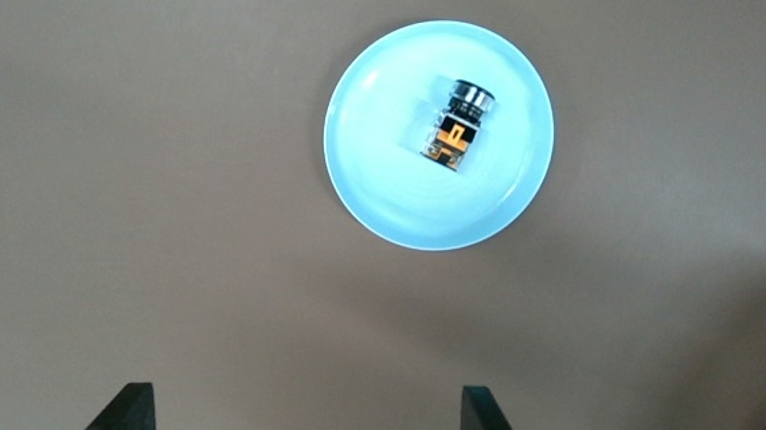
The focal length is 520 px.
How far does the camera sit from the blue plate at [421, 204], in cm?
45.0
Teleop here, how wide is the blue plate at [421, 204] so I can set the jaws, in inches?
7.3
